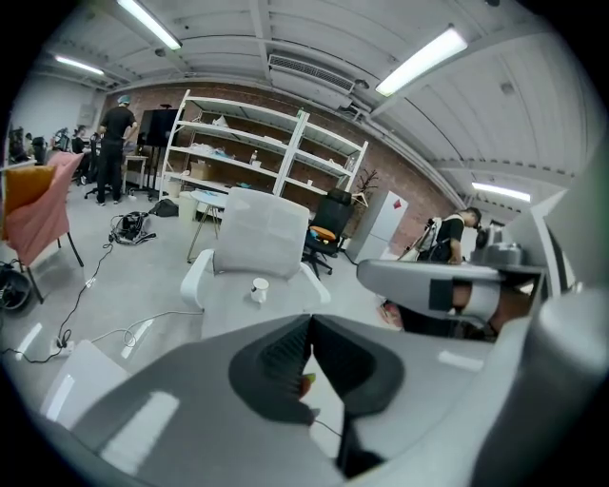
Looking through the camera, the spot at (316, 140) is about 2.21 m away.
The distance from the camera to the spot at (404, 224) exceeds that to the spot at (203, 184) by 1.34 m.
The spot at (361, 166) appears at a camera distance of 2.53 m.
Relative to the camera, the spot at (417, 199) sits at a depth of 2.93 m.
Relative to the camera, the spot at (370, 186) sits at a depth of 2.35 m.
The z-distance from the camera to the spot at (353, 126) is 2.24 m.
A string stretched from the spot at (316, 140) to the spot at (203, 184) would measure 1.99 m.
